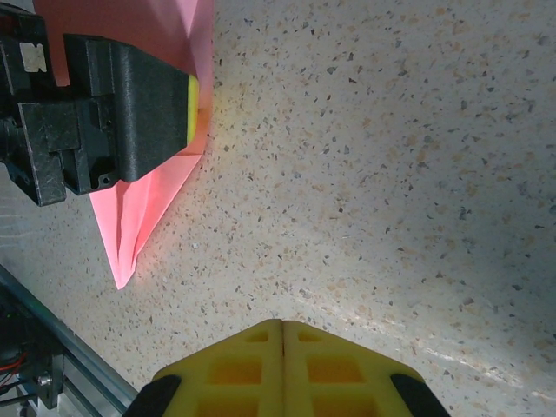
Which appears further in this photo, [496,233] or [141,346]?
[141,346]

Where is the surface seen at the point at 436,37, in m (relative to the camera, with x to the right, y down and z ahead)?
(0.057, -0.063, 0.123)

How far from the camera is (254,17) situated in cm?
17.4

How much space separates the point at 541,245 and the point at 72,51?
0.179m

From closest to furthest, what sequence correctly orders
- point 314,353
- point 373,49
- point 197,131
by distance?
1. point 314,353
2. point 373,49
3. point 197,131

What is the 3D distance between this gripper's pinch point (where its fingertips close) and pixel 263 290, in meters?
0.085

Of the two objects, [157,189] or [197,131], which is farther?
[157,189]

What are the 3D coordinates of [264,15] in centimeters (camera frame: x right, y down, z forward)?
(-0.7, -9.9, 16.9)

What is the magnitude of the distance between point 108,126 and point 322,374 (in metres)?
0.124

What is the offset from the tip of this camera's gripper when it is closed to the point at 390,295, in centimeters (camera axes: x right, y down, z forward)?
(4.3, -0.1, 4.4)

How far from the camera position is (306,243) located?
0.160m

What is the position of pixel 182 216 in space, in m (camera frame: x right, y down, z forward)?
(-0.061, 0.003, 0.214)

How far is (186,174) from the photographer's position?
0.679ft

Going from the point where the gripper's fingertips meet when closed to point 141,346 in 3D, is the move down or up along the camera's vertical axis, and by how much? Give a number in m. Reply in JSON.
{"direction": "down", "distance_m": 0.065}

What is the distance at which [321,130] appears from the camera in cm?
15.2

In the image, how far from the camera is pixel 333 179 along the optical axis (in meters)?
0.150

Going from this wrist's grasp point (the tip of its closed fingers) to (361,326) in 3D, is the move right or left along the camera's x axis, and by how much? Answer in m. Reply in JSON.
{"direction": "right", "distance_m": 0.034}

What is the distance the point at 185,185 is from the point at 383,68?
133 mm

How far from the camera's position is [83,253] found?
0.988 feet

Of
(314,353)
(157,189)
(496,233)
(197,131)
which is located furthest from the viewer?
(157,189)

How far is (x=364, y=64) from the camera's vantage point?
139mm

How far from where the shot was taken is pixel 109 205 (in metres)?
0.227

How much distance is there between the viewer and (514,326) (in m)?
0.112

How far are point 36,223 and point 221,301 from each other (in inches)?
11.62

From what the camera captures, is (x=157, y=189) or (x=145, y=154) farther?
(x=157, y=189)

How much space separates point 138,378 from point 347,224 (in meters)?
0.210

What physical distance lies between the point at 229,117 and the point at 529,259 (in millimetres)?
149
